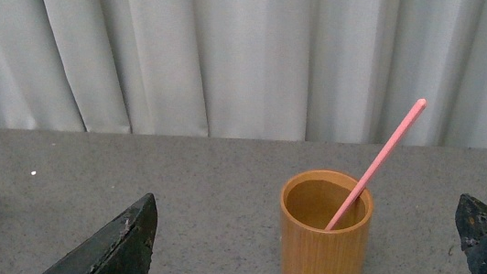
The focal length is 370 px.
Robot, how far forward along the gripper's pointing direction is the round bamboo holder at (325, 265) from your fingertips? 13 centimetres
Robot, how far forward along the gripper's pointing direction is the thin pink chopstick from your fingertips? 18 centimetres
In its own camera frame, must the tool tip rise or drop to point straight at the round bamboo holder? down
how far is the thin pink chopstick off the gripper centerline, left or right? right by 9 centimetres
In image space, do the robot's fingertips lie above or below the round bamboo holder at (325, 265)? above
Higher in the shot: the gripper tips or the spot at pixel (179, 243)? the gripper tips
